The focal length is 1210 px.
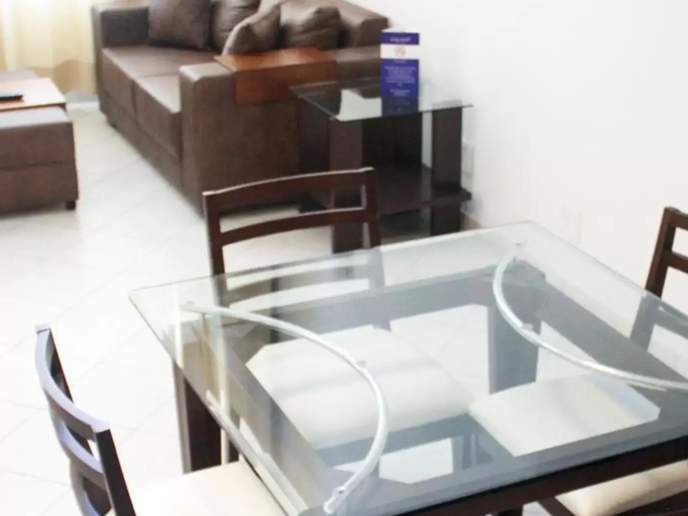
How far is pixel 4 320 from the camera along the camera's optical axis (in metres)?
4.10

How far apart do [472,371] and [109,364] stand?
1631mm

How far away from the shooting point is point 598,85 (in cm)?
382

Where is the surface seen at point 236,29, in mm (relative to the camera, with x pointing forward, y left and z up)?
(5017, 441, 938)

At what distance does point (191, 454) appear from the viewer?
257 centimetres

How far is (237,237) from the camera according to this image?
290 centimetres

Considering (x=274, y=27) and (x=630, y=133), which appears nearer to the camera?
(x=630, y=133)

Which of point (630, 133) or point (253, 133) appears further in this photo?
point (253, 133)

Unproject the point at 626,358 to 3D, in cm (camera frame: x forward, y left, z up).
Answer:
(244, -57, -20)

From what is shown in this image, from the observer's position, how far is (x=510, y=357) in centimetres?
255

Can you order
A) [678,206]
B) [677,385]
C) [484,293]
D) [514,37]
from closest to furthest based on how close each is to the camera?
[677,385], [484,293], [678,206], [514,37]

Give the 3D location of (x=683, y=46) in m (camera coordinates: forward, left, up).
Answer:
(3.44, -0.96, 0.60)

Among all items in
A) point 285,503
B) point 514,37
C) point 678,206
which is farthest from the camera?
point 514,37

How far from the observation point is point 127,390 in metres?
3.63

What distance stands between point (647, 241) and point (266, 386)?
176 centimetres

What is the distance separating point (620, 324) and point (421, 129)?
239 centimetres

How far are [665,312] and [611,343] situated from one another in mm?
184

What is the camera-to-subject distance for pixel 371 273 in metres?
2.84

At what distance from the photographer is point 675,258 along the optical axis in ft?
9.07

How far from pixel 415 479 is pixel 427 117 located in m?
3.02

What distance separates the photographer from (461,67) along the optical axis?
4.63 meters

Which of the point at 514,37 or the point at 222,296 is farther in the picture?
the point at 514,37

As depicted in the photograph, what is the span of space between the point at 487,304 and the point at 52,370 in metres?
1.01
